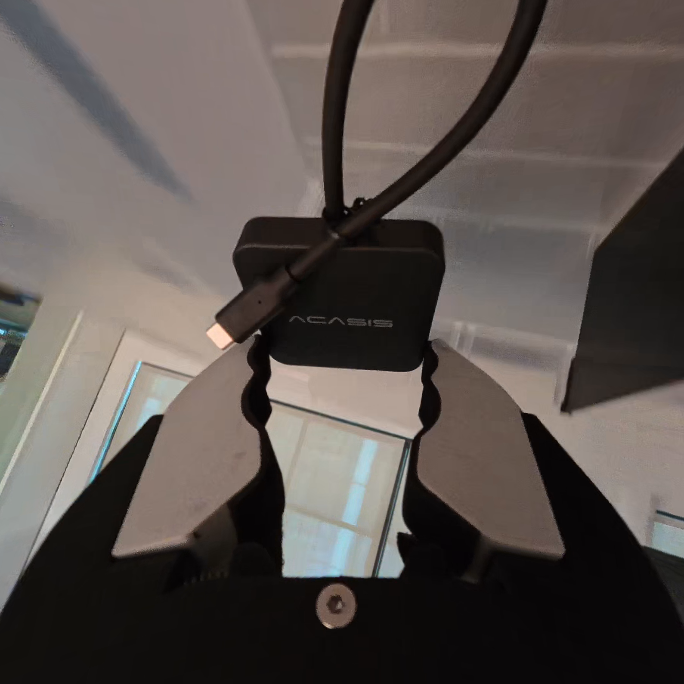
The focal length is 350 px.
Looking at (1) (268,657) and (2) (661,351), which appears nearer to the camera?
(1) (268,657)

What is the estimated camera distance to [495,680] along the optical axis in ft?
0.131

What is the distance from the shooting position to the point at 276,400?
2643mm

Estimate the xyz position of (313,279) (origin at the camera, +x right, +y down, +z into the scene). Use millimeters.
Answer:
(-8, -19, 107)

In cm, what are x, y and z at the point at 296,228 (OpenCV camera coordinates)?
(-1.3, -3.2, 10.2)

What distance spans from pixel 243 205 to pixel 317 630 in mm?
213

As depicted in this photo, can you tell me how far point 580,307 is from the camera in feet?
0.696

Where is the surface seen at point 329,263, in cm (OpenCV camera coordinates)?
(-0.3, -2.2, 10.1)

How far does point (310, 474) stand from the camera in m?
2.468

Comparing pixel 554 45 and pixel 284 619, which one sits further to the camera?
pixel 554 45

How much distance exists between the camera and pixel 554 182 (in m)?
0.133

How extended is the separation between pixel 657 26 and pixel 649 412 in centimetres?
35.2

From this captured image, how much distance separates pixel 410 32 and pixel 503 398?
0.106 metres

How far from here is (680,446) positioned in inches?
57.55

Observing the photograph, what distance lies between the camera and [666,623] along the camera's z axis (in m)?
0.048

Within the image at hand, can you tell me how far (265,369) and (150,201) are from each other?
0.619 ft

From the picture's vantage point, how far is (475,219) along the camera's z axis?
16.5 cm

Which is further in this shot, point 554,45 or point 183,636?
point 554,45

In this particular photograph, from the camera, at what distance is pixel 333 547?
90.87 inches

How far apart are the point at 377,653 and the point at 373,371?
8.259 feet

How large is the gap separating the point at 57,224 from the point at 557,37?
1.329ft
